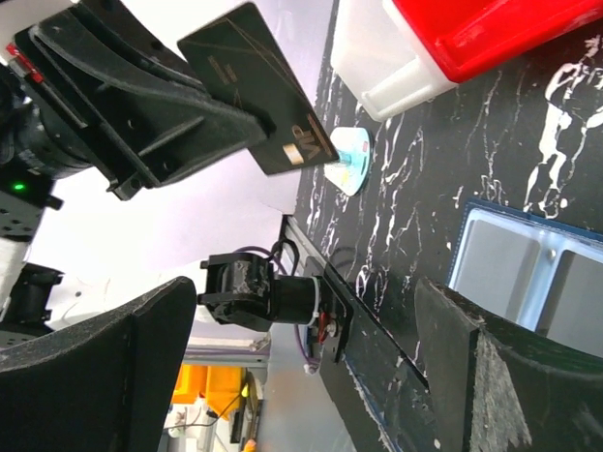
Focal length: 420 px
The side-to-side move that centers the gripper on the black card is three centimetres to the left.
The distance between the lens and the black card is twenty centimetres.
